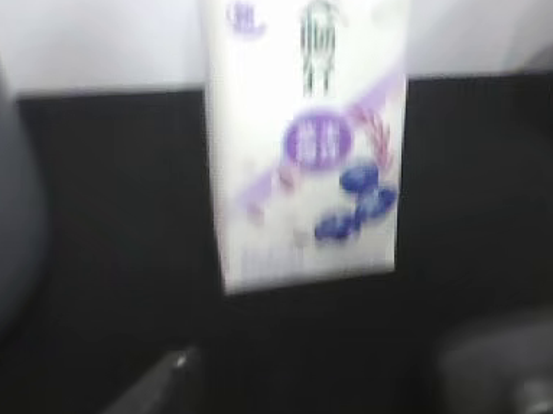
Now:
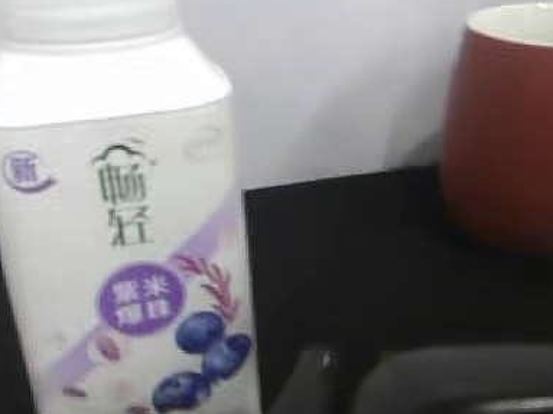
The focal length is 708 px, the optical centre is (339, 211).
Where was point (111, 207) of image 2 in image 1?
[307, 55]
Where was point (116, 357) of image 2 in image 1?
[291, 187]
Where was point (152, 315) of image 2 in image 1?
[324, 154]
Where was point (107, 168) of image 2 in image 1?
[308, 19]
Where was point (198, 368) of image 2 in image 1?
[353, 207]
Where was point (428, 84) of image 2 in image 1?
out of view
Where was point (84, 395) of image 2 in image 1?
[262, 217]
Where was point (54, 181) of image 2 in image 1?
[266, 27]
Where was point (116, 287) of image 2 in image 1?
[299, 126]
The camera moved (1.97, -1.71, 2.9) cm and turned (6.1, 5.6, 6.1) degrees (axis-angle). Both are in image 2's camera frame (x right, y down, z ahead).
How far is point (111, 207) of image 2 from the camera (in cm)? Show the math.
Match in image 1: (307, 55)
Lens distortion: small
Without the rotation = (307, 55) rotated by (-6.1, -5.6, -6.1) degrees = (226, 139)
Disparity in x = 226 - 111 = 115 px
Pixels from centre = 226 - 339 = -113 px
Depth = (focal length × move right - pixels from centre × move ahead) / disparity = (708 × 1.97 - (-113) × 2.9) / 115 = (1394.76 - (-327.7)) / 115 = 1722.46 / 115 = 15.0 cm
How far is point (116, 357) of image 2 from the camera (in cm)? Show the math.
Match in image 1: (291, 187)
Lens distortion: small
Without the rotation = (291, 187) rotated by (-6.1, -5.6, -6.1) degrees = (222, 272)
Disparity in x = 222 - 116 = 106 px
Pixels from centre = 222 - 339 = -117 px
Depth = (focal length × move right - pixels from centre × move ahead) / disparity = (708 × 1.97 - (-117) × 2.9) / 106 = (1394.76 - (-339.3)) / 106 = 1734.06 / 106 = 16.4 cm
